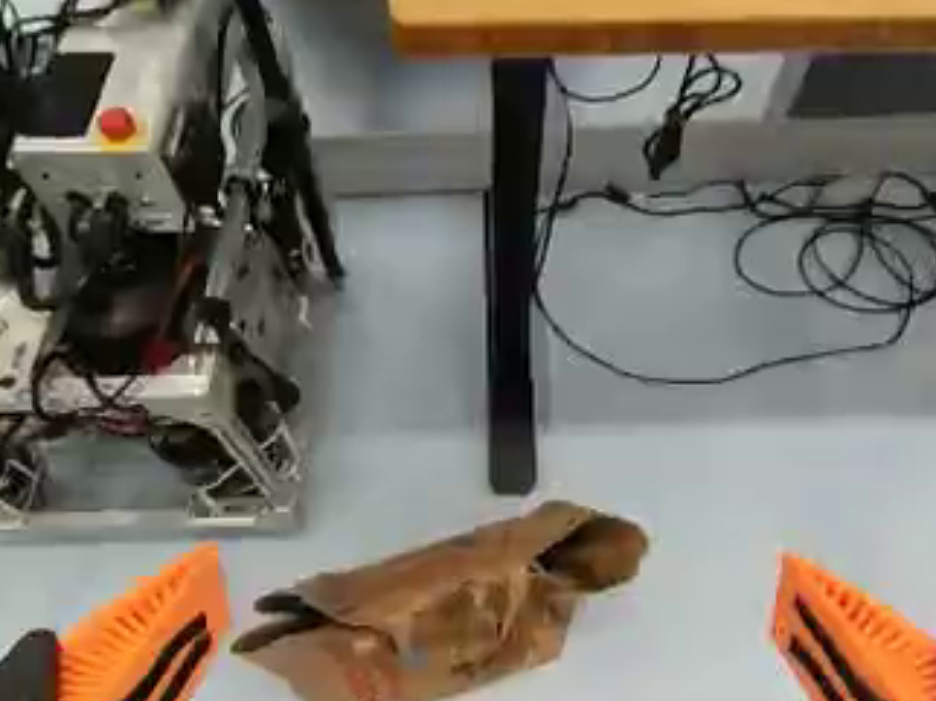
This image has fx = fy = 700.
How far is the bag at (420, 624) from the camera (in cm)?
66.8
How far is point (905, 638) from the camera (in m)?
0.142
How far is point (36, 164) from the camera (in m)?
0.604
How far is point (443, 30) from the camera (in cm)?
39.2
